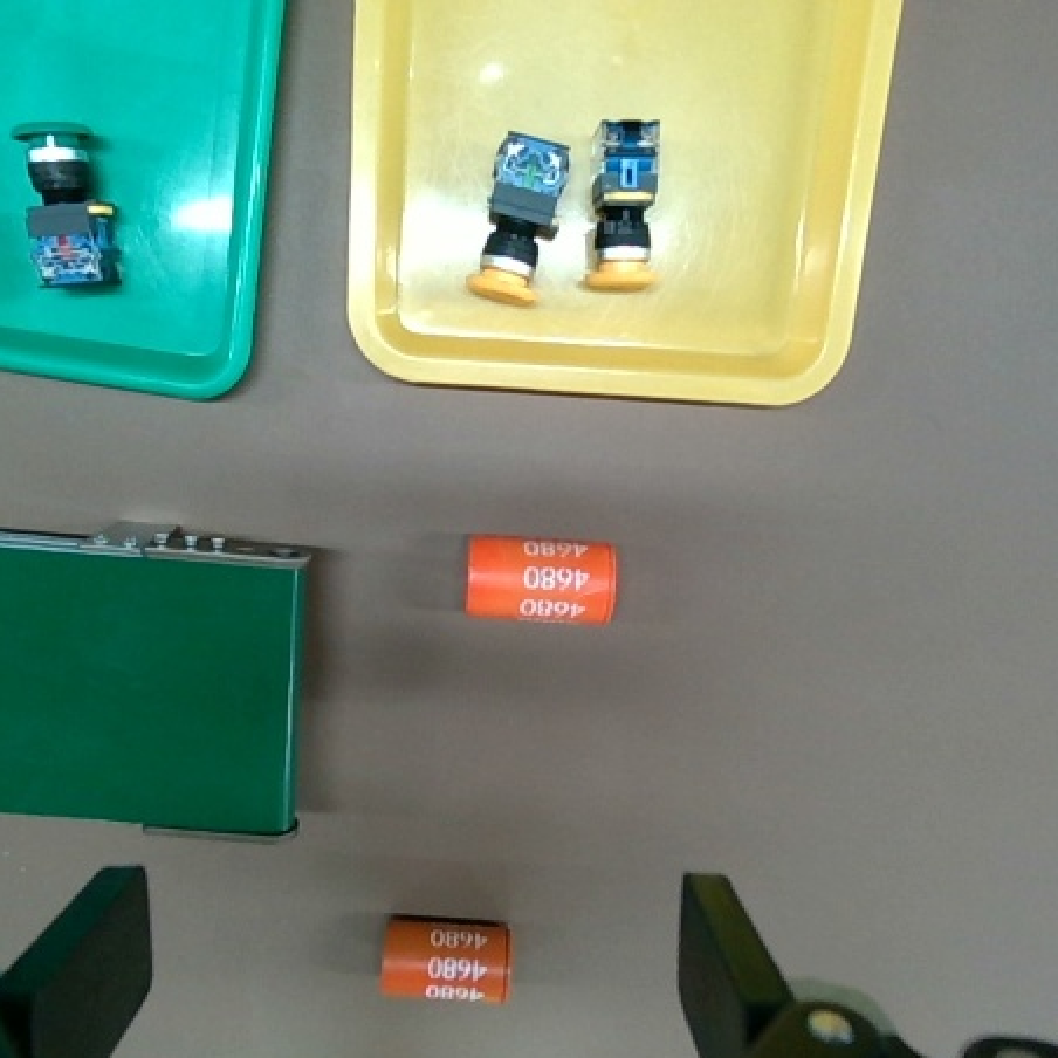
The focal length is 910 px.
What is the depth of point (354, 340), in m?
0.500
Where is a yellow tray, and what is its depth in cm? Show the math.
Position in the image: (766, 94)
Endpoints: (351, 189), (870, 203)
Apparent size = √((870 - 351)² + (203 - 189)²) = 519 px
Physical size ≈ 26.5 cm
Distance = focal length · physical size / apparent size = 910 · 26.5 / 519 = 46.5 cm
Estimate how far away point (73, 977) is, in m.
0.122
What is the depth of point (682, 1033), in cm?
61.0
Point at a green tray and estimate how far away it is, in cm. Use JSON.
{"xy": [167, 80], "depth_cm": 46.8}
